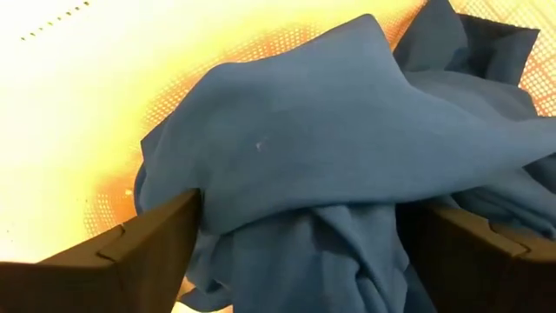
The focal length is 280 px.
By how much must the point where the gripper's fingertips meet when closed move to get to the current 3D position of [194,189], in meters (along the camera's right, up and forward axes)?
(-0.040, 0.006, -0.007)

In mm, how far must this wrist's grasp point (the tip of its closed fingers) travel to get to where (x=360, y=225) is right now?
30

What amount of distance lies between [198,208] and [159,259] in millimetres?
29

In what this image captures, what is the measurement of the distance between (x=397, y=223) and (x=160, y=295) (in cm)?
8.1

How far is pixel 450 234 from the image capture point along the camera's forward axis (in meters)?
0.08

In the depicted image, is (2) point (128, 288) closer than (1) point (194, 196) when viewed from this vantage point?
Yes

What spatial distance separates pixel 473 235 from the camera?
0.07 metres

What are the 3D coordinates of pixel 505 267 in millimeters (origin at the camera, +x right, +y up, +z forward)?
(50, -24, 61)

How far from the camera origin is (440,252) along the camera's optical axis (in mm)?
81

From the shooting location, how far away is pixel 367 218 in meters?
0.08

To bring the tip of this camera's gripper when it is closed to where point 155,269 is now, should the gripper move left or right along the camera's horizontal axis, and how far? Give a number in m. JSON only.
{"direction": "left", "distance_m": 0.042}

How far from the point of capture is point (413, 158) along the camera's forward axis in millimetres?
85

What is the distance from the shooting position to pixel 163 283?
0.08m

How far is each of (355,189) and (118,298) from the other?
6.4cm

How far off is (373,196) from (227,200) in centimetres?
4.8

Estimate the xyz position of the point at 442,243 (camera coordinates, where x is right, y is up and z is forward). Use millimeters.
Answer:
(47, -25, 80)

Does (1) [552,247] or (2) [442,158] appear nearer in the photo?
(1) [552,247]

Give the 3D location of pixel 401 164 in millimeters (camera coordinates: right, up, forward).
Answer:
(38, -3, 85)

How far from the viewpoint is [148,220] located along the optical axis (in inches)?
3.01

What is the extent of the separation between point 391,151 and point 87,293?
0.268ft

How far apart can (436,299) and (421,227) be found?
2.1cm

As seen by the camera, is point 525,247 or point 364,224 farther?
point 364,224

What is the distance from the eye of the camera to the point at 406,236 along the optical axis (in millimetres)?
98

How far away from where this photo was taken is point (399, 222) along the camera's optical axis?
0.334 feet
